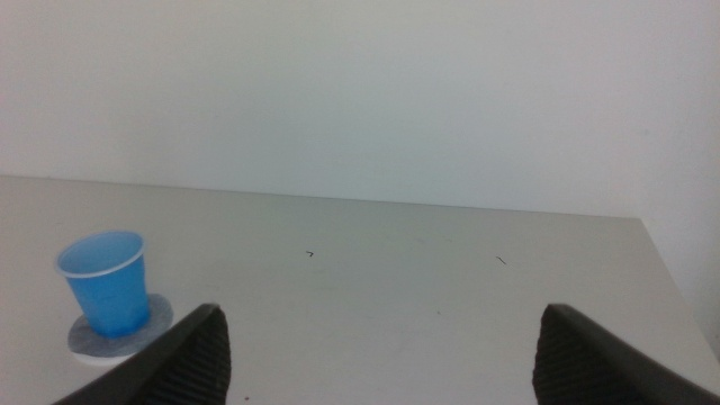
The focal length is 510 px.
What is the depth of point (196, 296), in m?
0.49
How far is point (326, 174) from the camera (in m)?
0.64
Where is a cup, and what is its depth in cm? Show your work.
Location: (101, 264)
Edge pixels: (98, 234), (106, 336)
Apparent span = √((106 − 98)² + (336 − 234)²) = 102 px
Physical span ≈ 8.5 cm
Depth = focal length × physical span ÷ apparent span = 510 × 8.5 ÷ 102 = 42.5 cm
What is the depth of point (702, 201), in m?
0.59
